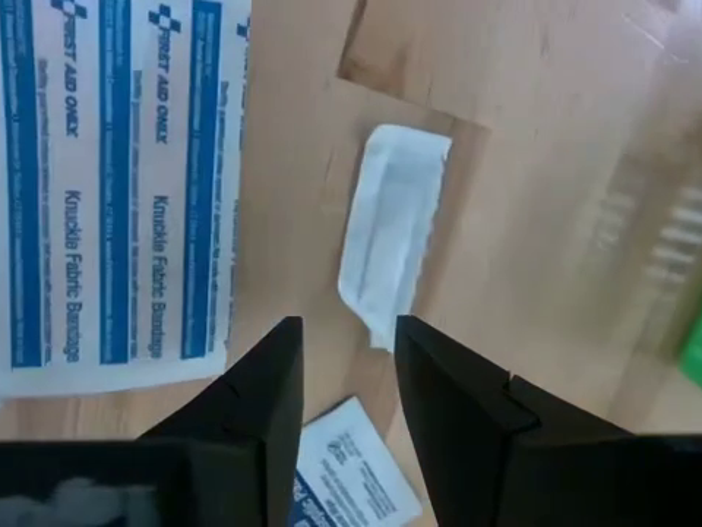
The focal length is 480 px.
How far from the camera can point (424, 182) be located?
0.122m

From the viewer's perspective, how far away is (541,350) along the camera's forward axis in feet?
0.491

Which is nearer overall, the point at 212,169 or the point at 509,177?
the point at 212,169

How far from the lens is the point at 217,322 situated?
0.113 m

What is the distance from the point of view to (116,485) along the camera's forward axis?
0.034 metres

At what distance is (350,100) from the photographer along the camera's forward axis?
111 mm

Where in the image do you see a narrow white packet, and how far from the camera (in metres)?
(389, 224), 0.122 metres

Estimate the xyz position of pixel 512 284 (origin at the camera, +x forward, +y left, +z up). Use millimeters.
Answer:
(140, -46, -6)

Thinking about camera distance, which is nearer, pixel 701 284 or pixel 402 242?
pixel 402 242

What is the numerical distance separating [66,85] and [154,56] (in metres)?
0.018

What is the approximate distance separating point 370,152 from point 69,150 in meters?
0.066

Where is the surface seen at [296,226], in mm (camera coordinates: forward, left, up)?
(114, 13, 9)

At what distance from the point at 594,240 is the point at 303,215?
89 millimetres

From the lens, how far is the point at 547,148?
0.433ft

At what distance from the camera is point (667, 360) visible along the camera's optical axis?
169 millimetres

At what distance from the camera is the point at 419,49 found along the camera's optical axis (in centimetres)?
11.3

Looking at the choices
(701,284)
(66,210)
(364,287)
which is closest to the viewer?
(66,210)

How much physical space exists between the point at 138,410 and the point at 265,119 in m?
0.075
